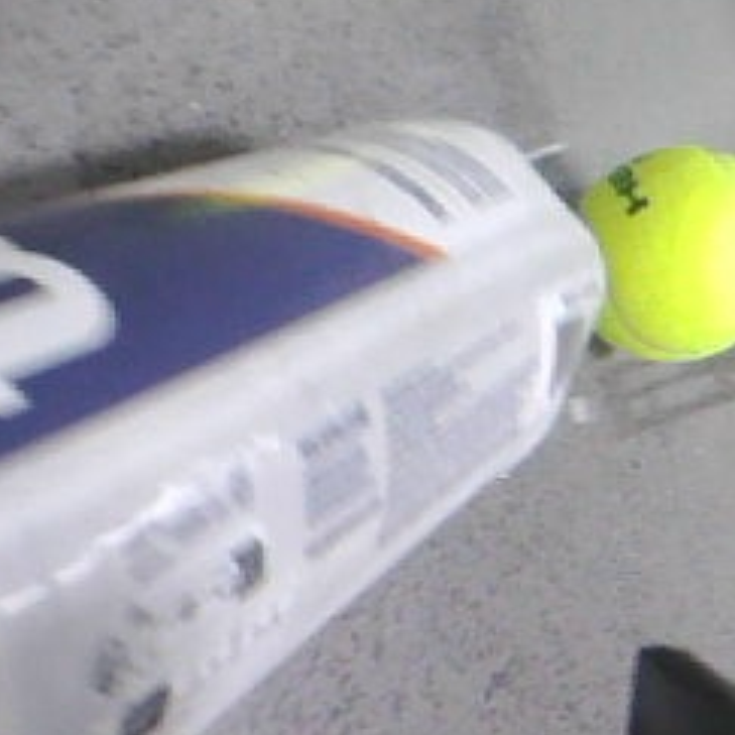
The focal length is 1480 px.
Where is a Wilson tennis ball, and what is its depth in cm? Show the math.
Position in the image: (691, 225)
Edge pixels: (677, 150), (708, 356)
Size in pixels = √((708 − 677)² + (356 − 150)²) = 208 px
Physical size ≈ 6.4 cm
Distance from the camera = focal length × physical size / size in pixels = 1480 × 6.4 / 208 = 45.5 cm
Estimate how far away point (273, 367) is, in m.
0.186
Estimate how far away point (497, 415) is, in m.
0.244
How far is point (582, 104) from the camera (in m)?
0.529
